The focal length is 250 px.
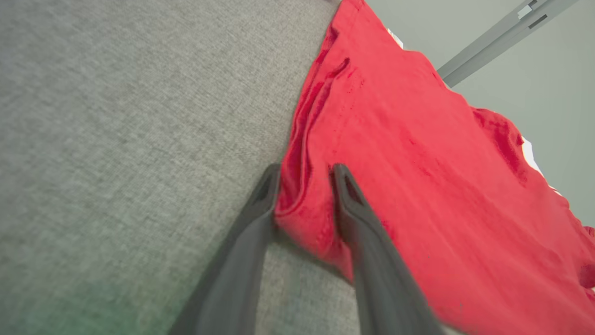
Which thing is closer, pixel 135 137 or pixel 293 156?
pixel 135 137

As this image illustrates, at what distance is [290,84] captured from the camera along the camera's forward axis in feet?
0.411

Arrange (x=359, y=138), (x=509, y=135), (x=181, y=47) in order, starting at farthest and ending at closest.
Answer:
(x=509, y=135) > (x=359, y=138) > (x=181, y=47)

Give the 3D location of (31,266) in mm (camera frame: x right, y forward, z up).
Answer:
(-64, 57, -24)

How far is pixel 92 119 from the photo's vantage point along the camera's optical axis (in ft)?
0.243

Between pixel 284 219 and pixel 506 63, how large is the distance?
66.6 centimetres

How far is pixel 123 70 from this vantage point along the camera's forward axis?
0.085 metres

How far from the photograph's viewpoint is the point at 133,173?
0.245 ft

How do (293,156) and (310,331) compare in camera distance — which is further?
(293,156)

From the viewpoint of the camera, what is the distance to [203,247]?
7.7cm

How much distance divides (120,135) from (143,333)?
57 mm

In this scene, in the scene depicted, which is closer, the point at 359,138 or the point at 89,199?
the point at 89,199

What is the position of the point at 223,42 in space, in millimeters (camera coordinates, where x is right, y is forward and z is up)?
(-35, 113, 59)

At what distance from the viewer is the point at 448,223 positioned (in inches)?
5.38

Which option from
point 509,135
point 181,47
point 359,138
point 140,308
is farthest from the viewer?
point 509,135

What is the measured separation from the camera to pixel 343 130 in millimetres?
126

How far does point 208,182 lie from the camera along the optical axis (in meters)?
0.085

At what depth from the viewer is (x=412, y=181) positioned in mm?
140

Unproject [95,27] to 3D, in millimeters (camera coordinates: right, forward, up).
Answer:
(-74, 85, 51)

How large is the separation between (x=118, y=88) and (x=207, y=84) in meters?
0.031

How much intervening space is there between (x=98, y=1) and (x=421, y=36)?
2.022 feet

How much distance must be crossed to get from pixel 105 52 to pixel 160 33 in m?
0.024

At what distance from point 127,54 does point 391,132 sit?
0.137m
